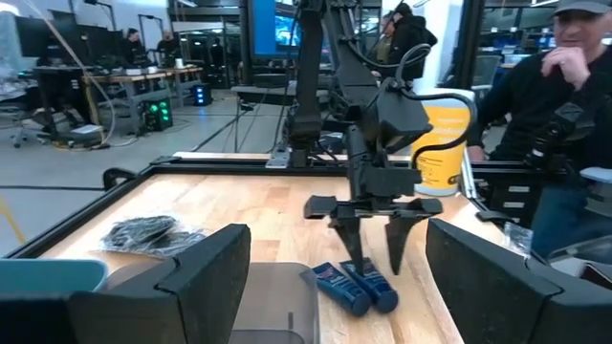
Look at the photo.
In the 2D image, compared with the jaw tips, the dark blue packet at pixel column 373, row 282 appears lower.
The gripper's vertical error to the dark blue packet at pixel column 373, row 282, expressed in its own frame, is 7 in down.
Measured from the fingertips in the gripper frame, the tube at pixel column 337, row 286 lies 1 in right, 8 in down and 8 in forward.
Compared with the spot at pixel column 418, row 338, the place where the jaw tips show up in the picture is higher.
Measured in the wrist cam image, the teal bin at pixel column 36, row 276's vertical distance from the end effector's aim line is 6 in down.
